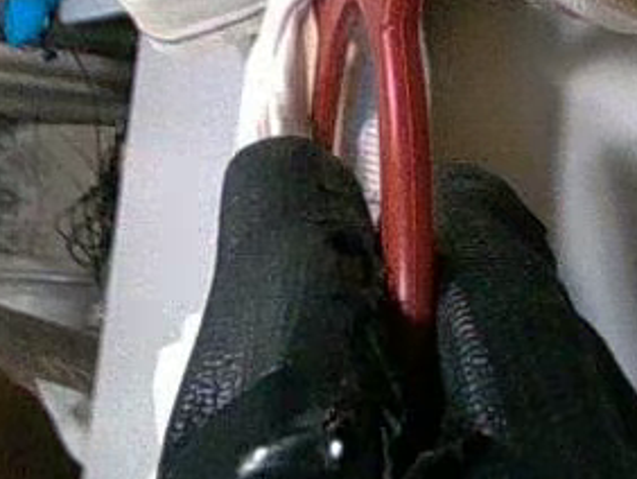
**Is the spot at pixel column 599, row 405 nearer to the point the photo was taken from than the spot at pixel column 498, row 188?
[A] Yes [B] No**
[A]

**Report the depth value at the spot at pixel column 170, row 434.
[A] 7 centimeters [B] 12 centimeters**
[A]

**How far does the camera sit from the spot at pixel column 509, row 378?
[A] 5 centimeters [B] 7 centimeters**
[B]

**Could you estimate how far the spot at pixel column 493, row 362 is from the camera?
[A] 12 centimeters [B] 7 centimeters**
[B]

